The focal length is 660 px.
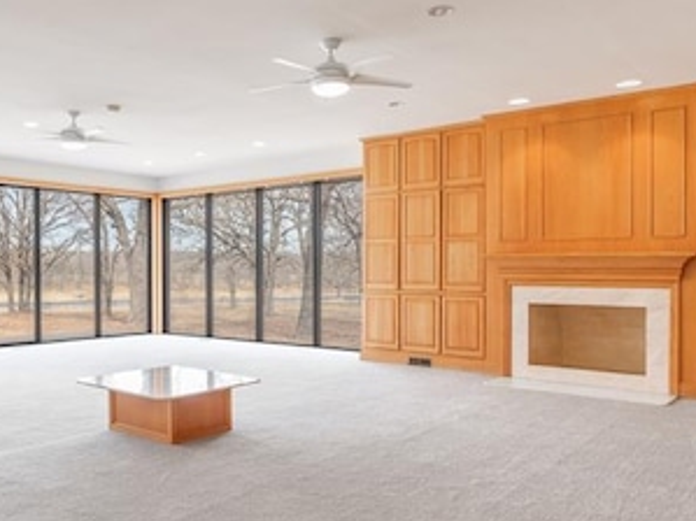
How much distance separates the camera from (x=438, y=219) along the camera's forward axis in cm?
851

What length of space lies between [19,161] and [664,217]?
8760 millimetres

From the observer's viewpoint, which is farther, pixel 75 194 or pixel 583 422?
pixel 75 194

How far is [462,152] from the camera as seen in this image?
8340 mm

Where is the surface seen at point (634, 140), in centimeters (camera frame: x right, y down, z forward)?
(275, -119, 713)

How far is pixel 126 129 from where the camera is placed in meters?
7.82

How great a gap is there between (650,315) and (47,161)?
8.60 meters

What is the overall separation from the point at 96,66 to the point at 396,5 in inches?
102

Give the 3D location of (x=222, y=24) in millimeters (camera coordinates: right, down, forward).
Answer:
(-894, -1635, 4519)

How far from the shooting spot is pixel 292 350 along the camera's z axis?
1000 centimetres

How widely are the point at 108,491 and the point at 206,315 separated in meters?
8.24

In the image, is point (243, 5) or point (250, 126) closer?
point (243, 5)

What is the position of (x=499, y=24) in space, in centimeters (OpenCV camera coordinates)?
(101, -165, 487)

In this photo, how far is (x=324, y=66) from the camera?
4.99 meters

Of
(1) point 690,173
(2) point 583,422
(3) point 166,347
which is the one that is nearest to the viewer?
(2) point 583,422

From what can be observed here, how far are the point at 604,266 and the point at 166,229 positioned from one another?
307 inches

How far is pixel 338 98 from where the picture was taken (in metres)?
6.81

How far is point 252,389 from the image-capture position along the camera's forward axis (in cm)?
668

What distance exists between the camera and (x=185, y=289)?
39.3ft

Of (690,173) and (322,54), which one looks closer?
(322,54)

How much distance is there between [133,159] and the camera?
10093 millimetres

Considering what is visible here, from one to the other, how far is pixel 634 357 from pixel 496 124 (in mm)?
2877

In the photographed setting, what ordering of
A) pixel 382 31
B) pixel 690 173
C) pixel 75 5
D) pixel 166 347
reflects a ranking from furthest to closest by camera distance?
pixel 166 347 → pixel 690 173 → pixel 382 31 → pixel 75 5
